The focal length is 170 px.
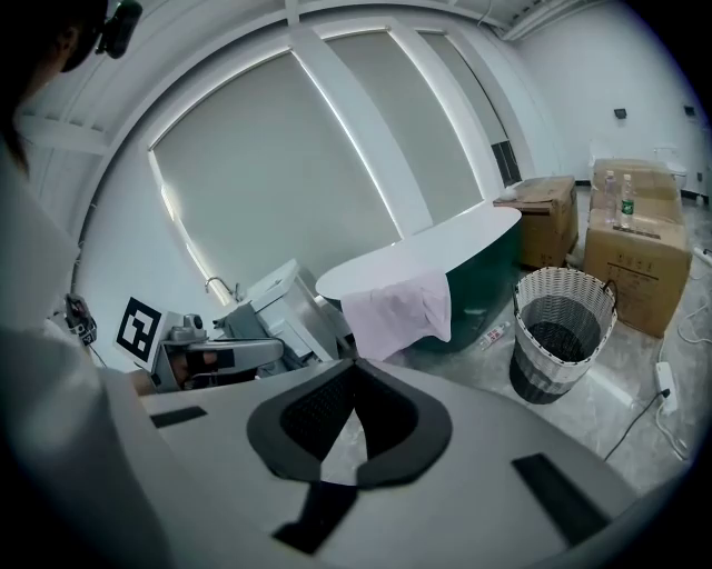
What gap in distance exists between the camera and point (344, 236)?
49.03 inches

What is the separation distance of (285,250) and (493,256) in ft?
4.145

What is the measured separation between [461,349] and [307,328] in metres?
0.808

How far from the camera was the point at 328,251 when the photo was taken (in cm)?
125.1

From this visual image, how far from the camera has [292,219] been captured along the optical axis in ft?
3.728

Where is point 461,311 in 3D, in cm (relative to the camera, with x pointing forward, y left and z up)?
(63.5, -42.3, -13.2)

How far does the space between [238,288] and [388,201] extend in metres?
1.241

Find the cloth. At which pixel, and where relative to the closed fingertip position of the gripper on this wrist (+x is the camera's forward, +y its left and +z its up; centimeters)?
(401, 311), offset (38.9, -13.2, -4.2)

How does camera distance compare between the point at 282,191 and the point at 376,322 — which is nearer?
the point at 376,322

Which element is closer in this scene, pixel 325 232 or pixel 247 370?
pixel 247 370

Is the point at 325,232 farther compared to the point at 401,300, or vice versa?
the point at 325,232

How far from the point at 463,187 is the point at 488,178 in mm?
265

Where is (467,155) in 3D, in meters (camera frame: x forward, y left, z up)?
(1.198, -1.010, 1.167)

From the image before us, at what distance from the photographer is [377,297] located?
0.499 metres

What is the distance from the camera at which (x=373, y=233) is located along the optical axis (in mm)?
1286

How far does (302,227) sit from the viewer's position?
116.5 centimetres

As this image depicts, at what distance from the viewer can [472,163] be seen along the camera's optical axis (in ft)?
3.996

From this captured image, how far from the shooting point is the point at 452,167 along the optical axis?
3.961ft
